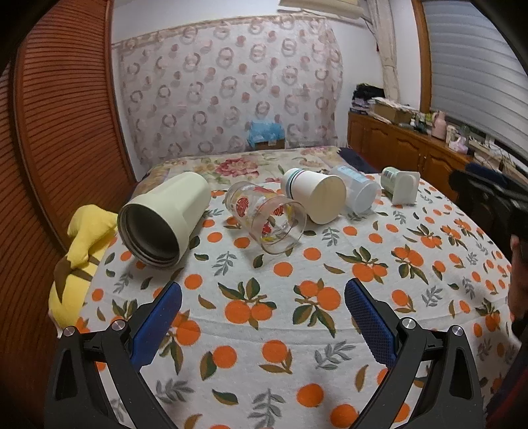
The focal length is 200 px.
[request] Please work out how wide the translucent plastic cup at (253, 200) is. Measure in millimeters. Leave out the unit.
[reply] 57
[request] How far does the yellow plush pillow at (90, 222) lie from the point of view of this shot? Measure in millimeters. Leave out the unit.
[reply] 381
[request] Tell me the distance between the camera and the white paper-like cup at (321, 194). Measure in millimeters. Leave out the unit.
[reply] 250
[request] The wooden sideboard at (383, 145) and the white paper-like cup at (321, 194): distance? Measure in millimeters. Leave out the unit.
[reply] 1762
